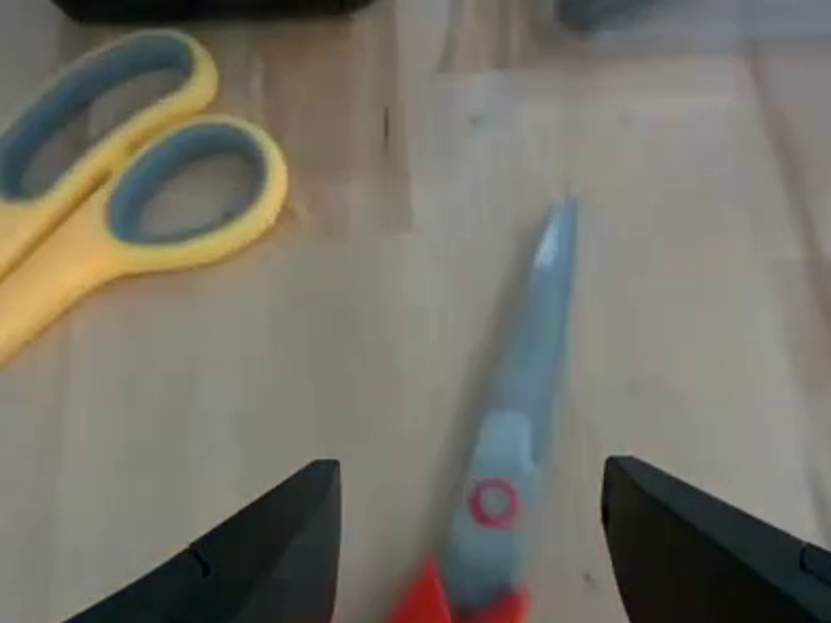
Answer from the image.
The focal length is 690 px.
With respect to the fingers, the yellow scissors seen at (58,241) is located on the left.
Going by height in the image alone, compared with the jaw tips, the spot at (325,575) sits lower.
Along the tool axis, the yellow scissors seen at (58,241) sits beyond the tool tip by 75 mm.
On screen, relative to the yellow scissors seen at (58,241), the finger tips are lower.
